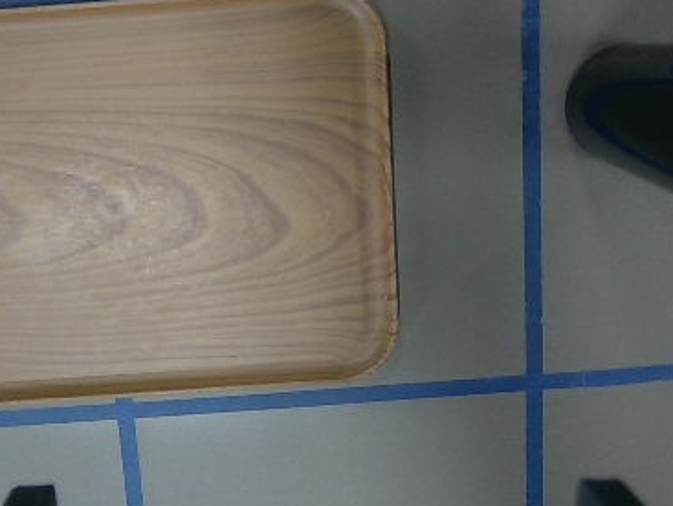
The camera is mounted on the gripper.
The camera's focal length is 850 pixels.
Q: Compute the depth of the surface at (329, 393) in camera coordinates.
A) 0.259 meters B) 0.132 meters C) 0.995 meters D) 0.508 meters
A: D)
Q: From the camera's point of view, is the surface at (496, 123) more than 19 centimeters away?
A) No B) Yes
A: B)
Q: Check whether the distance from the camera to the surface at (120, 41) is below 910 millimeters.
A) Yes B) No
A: A)
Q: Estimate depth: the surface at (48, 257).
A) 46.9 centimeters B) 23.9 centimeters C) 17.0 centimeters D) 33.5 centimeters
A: A)
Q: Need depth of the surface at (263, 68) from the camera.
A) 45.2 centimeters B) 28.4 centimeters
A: A)
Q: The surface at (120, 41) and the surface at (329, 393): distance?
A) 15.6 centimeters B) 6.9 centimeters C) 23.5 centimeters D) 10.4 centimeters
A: C)
